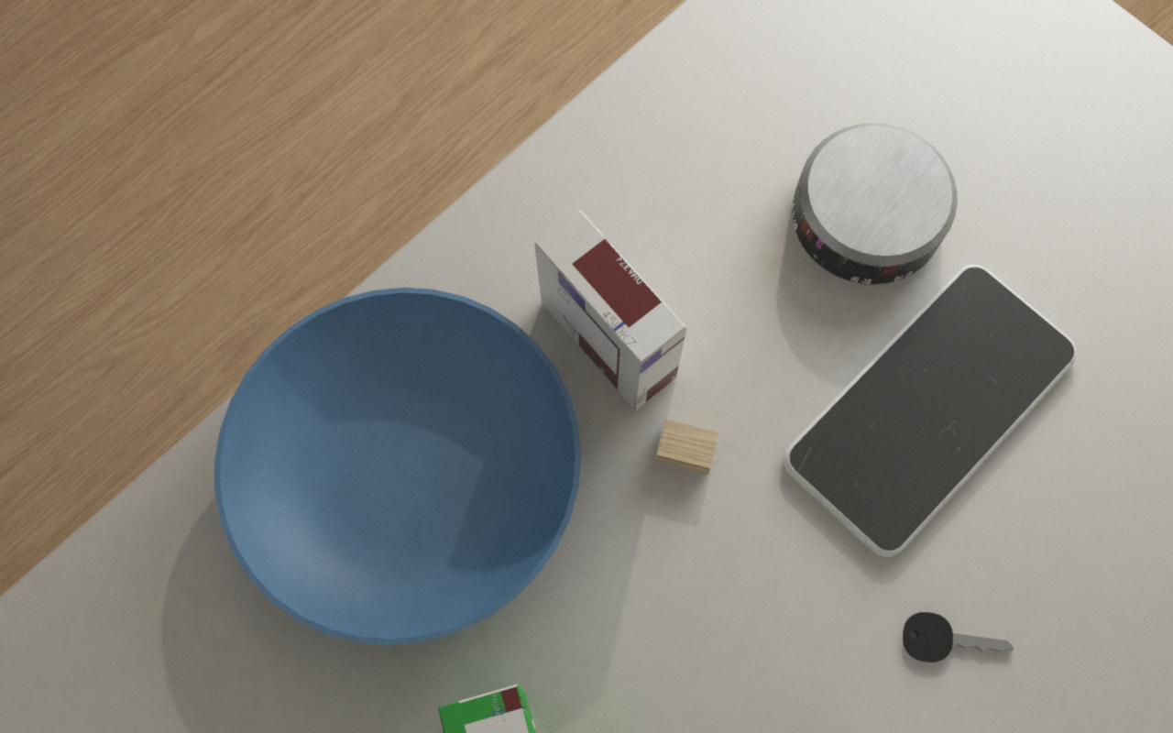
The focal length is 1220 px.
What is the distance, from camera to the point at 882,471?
0.63 meters

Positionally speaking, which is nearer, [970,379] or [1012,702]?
[1012,702]

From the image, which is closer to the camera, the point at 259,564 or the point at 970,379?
the point at 259,564

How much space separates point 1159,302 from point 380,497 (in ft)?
1.43

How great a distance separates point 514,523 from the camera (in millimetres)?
621

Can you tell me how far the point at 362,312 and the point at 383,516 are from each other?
4.21 inches

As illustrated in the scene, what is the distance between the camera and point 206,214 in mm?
1430

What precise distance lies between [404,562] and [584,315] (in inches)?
6.16

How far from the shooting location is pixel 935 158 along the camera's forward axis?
65.8 cm

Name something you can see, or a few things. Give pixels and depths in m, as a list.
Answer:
- bowl [397, 465]: 0.639 m
- can [873, 203]: 0.650 m

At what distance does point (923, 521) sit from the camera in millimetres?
624

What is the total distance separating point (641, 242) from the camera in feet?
2.24

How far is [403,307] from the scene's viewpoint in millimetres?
640

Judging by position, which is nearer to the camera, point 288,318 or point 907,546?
point 907,546

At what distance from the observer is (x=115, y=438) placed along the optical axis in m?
1.35

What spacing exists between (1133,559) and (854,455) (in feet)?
0.49

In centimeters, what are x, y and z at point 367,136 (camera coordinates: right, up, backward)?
(-26.2, 27.7, -146.1)

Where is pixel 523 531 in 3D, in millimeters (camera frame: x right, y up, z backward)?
(-32, -84, -615)
